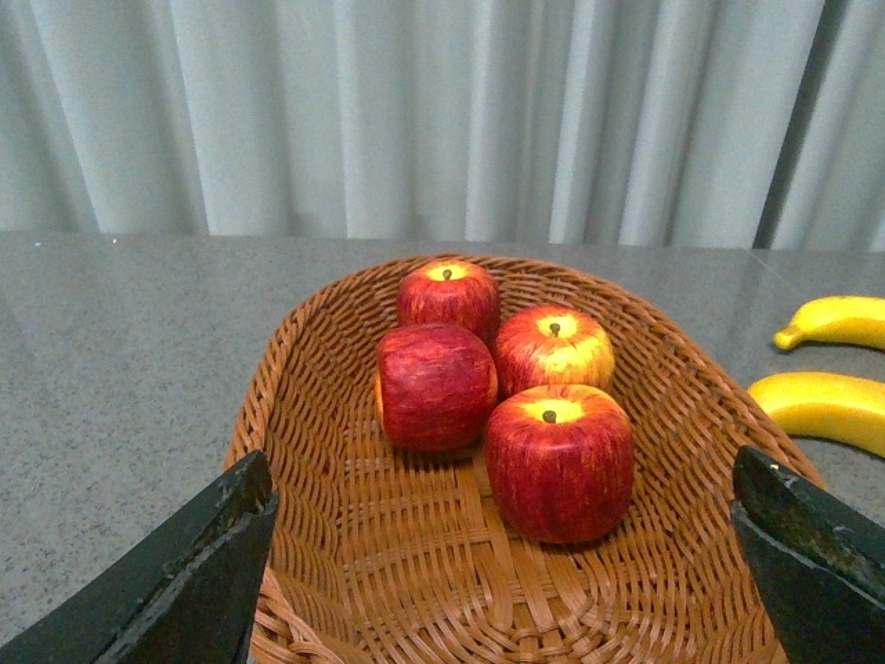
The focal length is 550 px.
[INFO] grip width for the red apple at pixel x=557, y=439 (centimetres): 6
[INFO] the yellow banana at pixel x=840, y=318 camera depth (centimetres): 43
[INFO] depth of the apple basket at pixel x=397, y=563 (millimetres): 245
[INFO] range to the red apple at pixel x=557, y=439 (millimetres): 231
